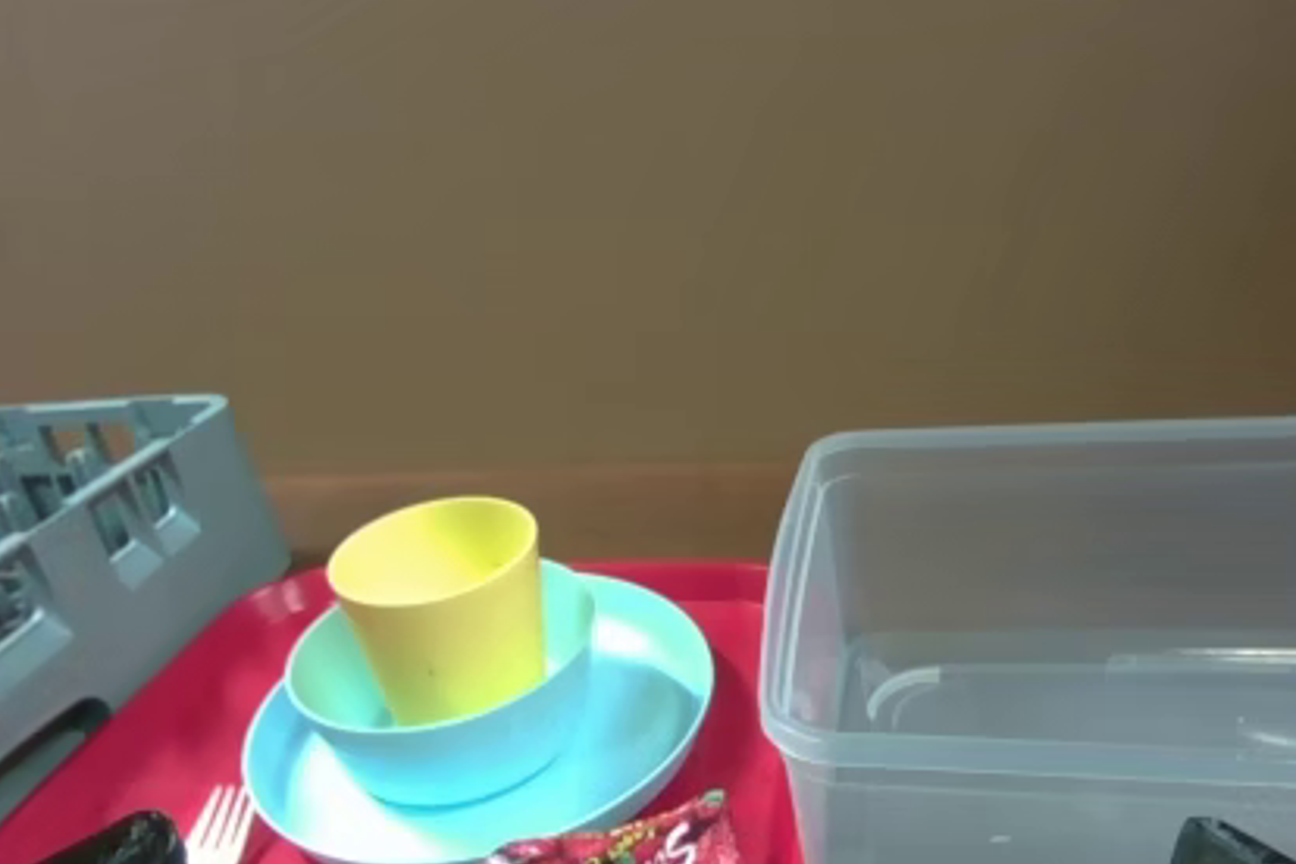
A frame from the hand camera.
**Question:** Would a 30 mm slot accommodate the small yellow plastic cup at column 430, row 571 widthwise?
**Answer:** nope

